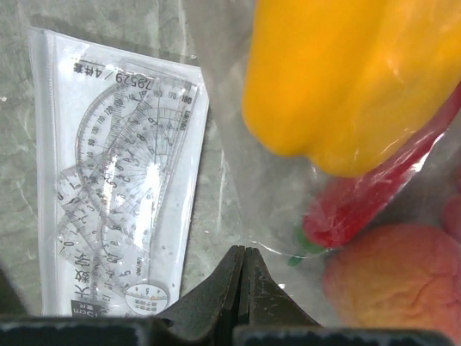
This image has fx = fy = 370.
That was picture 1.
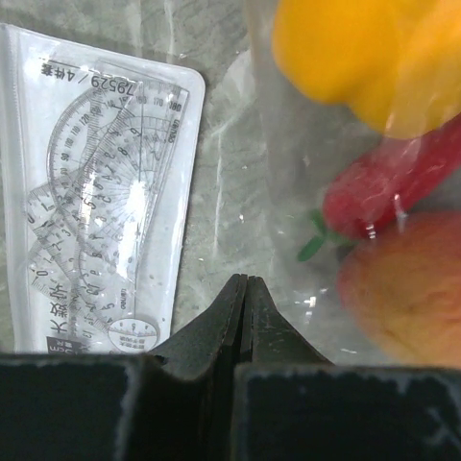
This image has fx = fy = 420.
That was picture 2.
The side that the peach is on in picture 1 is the right.
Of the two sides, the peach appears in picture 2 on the right.
